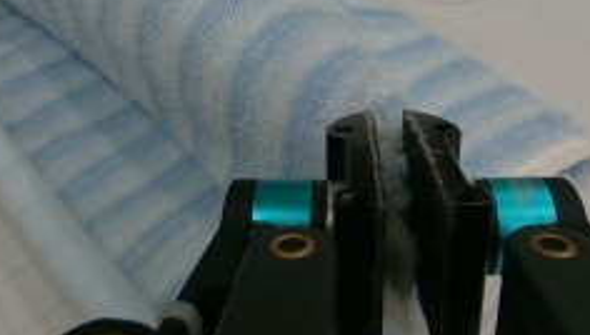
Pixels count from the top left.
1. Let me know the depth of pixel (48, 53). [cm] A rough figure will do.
24 centimeters.
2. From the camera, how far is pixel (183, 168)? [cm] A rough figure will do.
19 centimeters.
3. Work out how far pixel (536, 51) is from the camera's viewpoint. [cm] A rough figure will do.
21 centimeters.
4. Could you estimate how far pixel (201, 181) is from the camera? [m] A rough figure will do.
0.19 meters.
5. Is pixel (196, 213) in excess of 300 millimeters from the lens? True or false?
False.
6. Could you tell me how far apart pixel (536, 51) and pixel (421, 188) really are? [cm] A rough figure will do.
15 centimeters.
